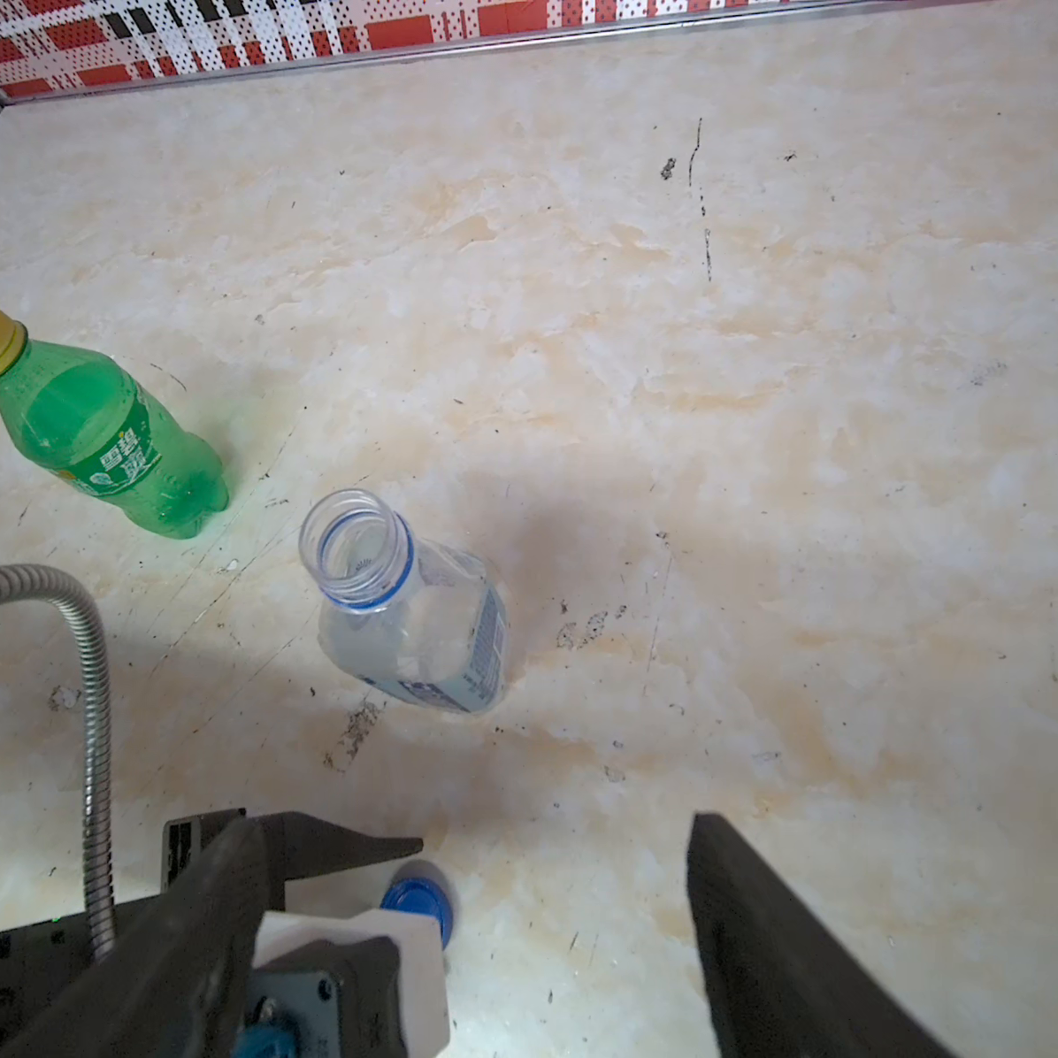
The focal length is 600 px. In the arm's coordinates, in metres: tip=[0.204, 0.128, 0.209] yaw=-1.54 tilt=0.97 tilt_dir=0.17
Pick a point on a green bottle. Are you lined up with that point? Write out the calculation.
Green bottle: pixel (85, 422)
Where the gripper would land if it went straight down: (569, 862)
Gap right in the picture ≈ -0.217 m
Gap up in the picture ≈ 0.176 m
Picture right, in the arm's axes = (cos(yaw), sin(yaw)) = (cos(-1.54), sin(-1.54)) = (0.031, -1.000)
Picture up, in the arm's axes = (-sin(yaw), cos(yaw)) = (1.000, 0.031)
Move = gap right × picture right + gap up × picture up = -0.217 × (0.031, -1.000) + 0.176 × (1.000, 0.031) = (0.169, 0.222) m
New position = tip + move = (0.204, 0.128) + (0.169, 0.222) = (0.373, 0.350) m
Distance to move = √(0.169² + 0.222²) = 0.279 m
Lined up (within 0.02 m)? 0.279 ≥ 0.02, so no
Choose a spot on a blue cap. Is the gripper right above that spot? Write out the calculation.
Blue cap: pixel (415, 893)
Where the gripper would land if it went straight down: (569, 862)
Gap right in the picture ≈ -0.069 m
Gap up in the picture ≈ -0.013 m
Picture right, in the arm's axes = (cos(yaw), sin(yaw)) = (cos(-1.54), sin(-1.54)) = (0.031, -1.000)
Picture up, in the arm's axes = (-sin(yaw), cos(yaw)) = (1.000, 0.031)
Move = gap right × picture right + gap up × picture up = -0.069 × (0.031, -1.000) + (-0.013) × (1.000, 0.031) = (-0.015, 0.069) m
New position = tip + move = (0.204, 0.128) + (-0.015, 0.069) = (0.189, 0.197) m
Distance to move = √((-0.015)² + 0.069²) = 0.071 m
Lined up (within 0.02 m)? 0.071 ≥ 0.02, so no
